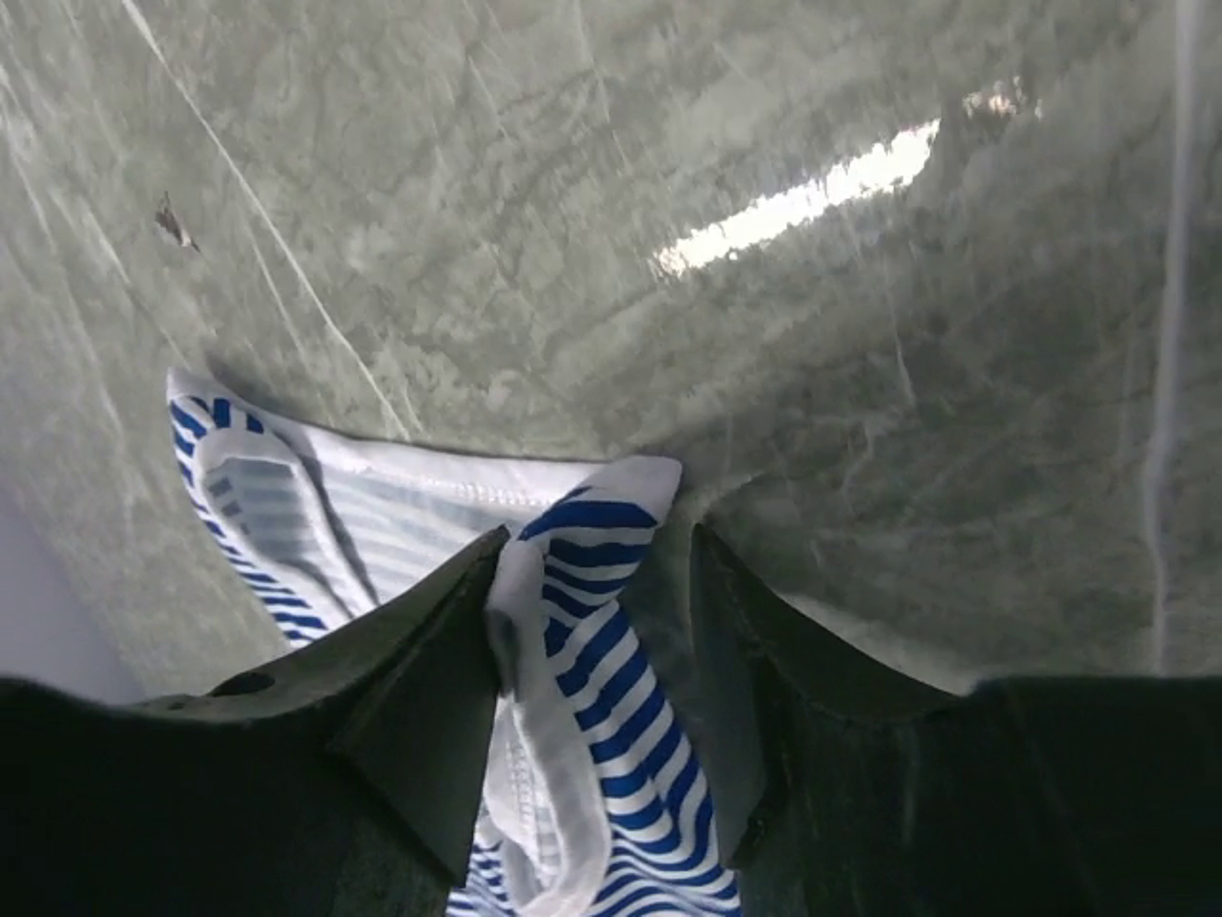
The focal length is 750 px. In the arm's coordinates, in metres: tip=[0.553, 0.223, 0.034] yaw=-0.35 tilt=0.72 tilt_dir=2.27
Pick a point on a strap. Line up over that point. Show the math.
Strap: at (592, 631)
Going straight down, the gripper lands at: (599, 547)
Error right in the picture ≈ 0.002 m
Error up in the picture ≈ -0.016 m
Picture right, in the arm's axes = (cos(yaw), sin(yaw)) = (cos(-0.35), sin(-0.35)) = (0.939, -0.343)
Picture up, in the arm's axes = (-sin(yaw), cos(yaw)) = (0.343, 0.939)
Move = error right × picture right + error up × picture up = 0.002 × (0.939, -0.343) + (-0.016) × (0.343, 0.939) = (-0.004, -0.016) m
Target = tip + move = (0.553, 0.223) + (-0.004, -0.016) = (0.549, 0.207) m
Distance to move = √((-0.004)² + (-0.016)²) = 0.016 m
Lined up already (within 0.02 m)? 0.016 < 0.02, so yes
